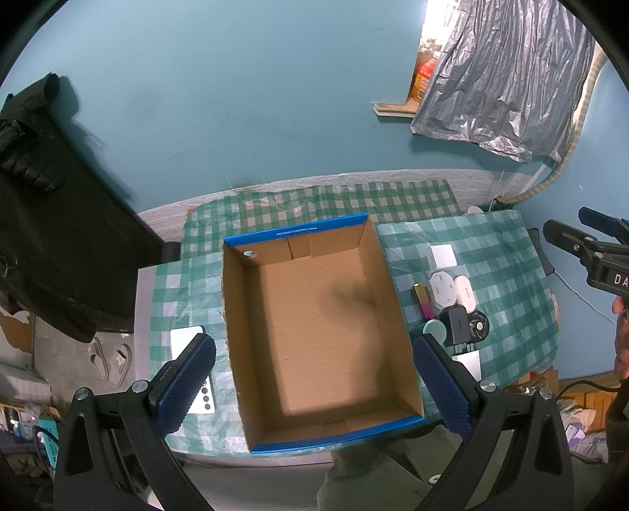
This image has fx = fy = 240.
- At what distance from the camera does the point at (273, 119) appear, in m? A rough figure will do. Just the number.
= 0.63
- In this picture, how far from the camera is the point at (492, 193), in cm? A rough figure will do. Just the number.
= 107
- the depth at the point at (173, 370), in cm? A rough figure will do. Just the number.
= 8
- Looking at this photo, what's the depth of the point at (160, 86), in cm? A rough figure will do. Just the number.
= 42
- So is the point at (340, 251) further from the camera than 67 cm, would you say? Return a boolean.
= False
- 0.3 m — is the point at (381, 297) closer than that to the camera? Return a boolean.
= False
